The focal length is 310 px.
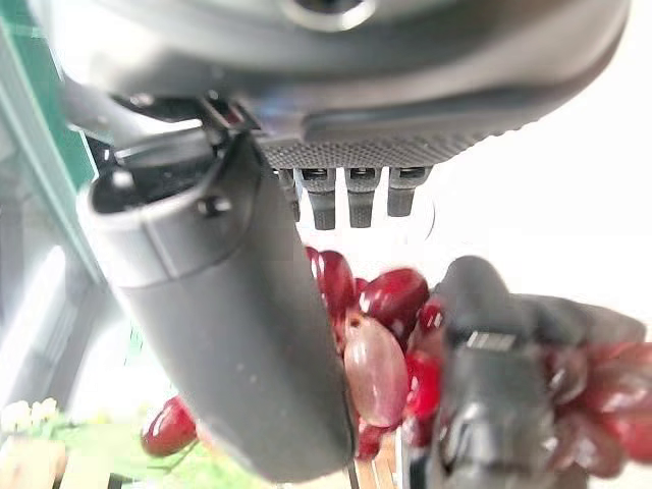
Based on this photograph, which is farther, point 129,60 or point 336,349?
point 336,349

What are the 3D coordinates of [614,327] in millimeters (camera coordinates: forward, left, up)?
(126, -119, -31)

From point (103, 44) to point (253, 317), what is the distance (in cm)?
5.0

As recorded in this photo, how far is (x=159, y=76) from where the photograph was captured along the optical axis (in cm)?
4.5

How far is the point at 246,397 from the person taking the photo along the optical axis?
7.4cm

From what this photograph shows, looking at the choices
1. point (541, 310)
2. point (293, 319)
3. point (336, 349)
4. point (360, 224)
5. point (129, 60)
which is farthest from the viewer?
point (360, 224)

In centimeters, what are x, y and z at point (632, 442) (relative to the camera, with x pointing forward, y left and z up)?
(10.6, -10.8, -6.8)

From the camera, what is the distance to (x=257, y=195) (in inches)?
2.31

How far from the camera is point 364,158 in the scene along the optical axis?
3.28 inches

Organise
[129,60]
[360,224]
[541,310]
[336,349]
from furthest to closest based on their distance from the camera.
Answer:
[360,224], [541,310], [336,349], [129,60]

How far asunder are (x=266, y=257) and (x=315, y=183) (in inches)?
3.24

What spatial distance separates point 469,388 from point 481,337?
2.2 cm

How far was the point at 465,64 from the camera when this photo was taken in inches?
1.82

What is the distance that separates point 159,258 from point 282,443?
0.211 ft

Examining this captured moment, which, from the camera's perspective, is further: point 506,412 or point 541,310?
point 541,310

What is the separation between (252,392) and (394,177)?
100 mm

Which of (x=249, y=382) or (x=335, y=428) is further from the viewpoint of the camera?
(x=335, y=428)

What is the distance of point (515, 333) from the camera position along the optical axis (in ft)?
0.337

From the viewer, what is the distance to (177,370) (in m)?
0.067

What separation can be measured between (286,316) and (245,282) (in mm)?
14

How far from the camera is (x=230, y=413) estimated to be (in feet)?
0.247

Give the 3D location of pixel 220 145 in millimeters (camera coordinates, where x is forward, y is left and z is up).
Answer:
(56, 20, 20)

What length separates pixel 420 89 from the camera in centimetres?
4.9
